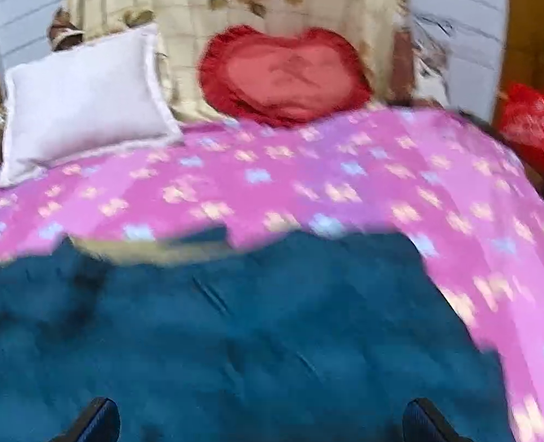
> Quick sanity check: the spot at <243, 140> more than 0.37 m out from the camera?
yes
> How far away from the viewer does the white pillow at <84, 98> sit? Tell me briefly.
0.638 m, roughly.
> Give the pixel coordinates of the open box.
I don't see any open box in this image.
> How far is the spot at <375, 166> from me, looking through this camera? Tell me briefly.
Looks like 0.551 m.
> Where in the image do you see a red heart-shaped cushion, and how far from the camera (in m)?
<286, 76>, 0.830 m
